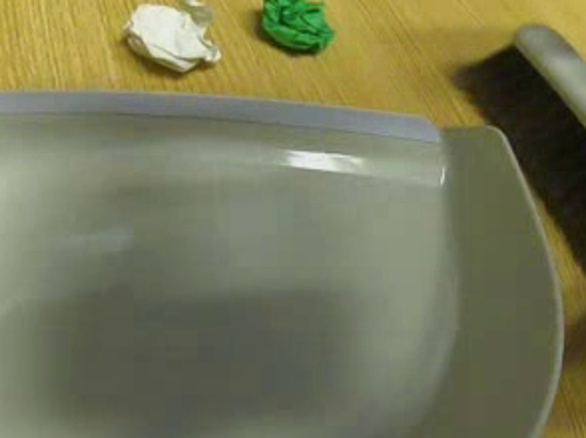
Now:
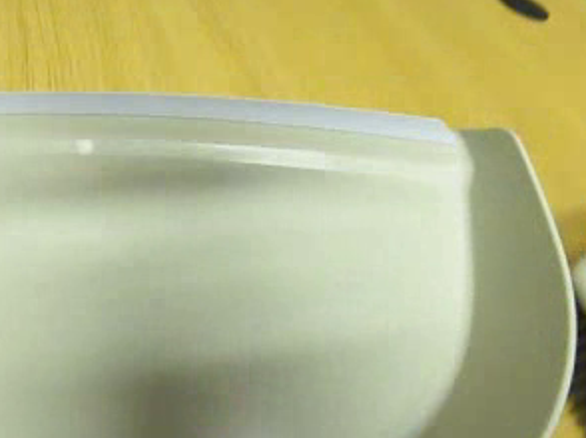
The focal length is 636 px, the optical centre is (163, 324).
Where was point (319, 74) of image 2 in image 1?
out of view
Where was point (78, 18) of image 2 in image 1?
out of view
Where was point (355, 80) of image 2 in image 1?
out of view
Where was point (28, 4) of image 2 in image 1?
out of view
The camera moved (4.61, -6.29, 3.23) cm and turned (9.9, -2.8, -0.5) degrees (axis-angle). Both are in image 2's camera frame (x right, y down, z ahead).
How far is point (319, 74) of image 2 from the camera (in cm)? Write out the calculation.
Match in image 1: out of view, so can't triangulate
Estimated depth ≈ 31.5 cm
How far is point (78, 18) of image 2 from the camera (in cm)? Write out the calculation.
Match in image 1: out of view, so can't triangulate
Estimated depth ≈ 32.8 cm
